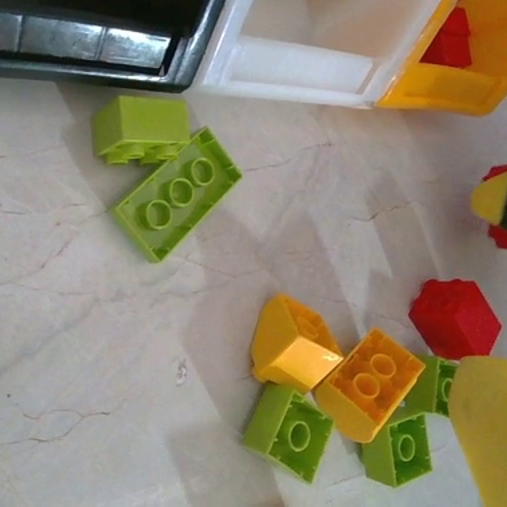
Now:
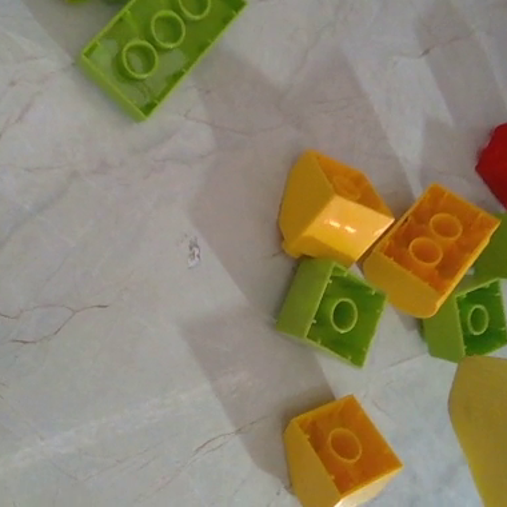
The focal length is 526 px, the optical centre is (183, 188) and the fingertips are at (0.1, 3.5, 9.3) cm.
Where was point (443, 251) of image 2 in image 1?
[380, 386]
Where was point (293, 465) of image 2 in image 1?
out of view
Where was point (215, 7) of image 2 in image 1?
[217, 176]
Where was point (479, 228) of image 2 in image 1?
[409, 369]
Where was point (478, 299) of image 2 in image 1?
[407, 429]
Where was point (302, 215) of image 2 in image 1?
[270, 348]
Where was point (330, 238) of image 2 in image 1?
[292, 369]
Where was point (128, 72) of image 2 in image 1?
[148, 223]
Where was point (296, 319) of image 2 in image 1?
[261, 437]
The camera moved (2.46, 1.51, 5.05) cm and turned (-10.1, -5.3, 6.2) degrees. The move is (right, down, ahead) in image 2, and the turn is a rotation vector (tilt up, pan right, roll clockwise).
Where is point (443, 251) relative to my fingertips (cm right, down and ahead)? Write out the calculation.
In image 1: (380, 386)
Lens distortion: small, but there's too little parallax to triangulate reliably
Depth ≈ 22.3 cm
Right of the camera = (x - centre x) × depth / focal length = (443 - 183) × 22.3 / 526 = 11.0 cm
Down from the camera = (y - centre y) × depth / focal length = (251 - 188) × 22.3 / 526 = 2.7 cm
Offset = (right, down, depth) - fingertips = (11.0, 2.7, 22.3) - (0.1, 3.5, 9.3) = (10.9, -0.8, 13.0) cm
Would the fingertips close on that exact spot? no
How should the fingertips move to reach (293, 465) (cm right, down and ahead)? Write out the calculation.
In image 1: out of view, so can't triangulate
Depth ≈ 20.7 cm
Right of the camera = (x - centre x) × depth / focal length = (293 - 183) × 20.7 / 526 = 4.3 cm
Down from the camera = (y - centre y) × depth / focal length = (465 - 188) × 20.7 / 526 = 10.9 cm
Offset = (right, down, depth) - fingertips = (4.3, 10.9, 20.7) - (0.1, 3.5, 9.3) = (4.2, 7.4, 11.4) cm
Would the fingertips close on that exact spot? no
